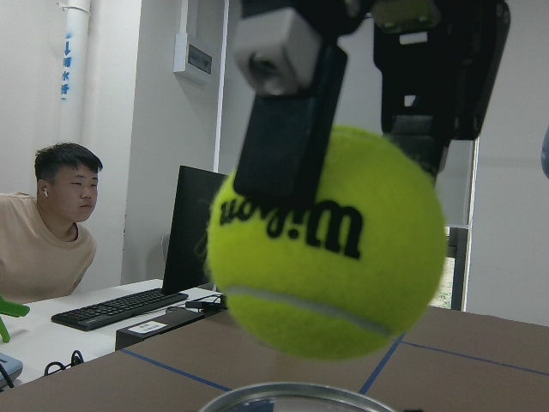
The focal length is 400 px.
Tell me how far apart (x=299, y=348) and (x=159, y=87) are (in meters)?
2.47

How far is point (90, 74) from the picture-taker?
7.526 feet

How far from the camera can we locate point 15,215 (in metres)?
1.27

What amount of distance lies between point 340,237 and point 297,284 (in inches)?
0.64

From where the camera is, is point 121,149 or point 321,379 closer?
point 321,379

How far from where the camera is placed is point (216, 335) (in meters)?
0.80

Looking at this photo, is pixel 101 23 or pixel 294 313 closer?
pixel 294 313

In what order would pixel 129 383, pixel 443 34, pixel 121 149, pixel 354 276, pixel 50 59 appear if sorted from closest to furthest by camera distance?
pixel 354 276, pixel 443 34, pixel 129 383, pixel 121 149, pixel 50 59

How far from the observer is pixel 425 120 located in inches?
6.26

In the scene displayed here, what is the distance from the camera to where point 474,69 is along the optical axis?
0.484ft

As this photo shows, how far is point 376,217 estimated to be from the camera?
0.326 feet

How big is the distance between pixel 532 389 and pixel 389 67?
2.406ft

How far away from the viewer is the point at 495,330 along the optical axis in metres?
0.99

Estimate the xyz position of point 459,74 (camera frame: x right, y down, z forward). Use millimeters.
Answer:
(68, -49, 147)

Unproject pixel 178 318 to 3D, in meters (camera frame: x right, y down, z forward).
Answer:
(-0.241, 0.278, 1.002)

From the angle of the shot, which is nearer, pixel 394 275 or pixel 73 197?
pixel 394 275

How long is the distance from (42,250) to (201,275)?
23.78 inches

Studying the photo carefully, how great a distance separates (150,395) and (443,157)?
1.750 ft

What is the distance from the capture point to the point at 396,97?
15.7 centimetres

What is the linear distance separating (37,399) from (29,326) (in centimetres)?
62.2

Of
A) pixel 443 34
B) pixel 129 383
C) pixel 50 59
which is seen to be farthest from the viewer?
pixel 50 59

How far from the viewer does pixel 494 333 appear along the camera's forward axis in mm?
957

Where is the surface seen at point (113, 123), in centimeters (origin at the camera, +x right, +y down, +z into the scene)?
(-90.3, -47.4, 223.3)
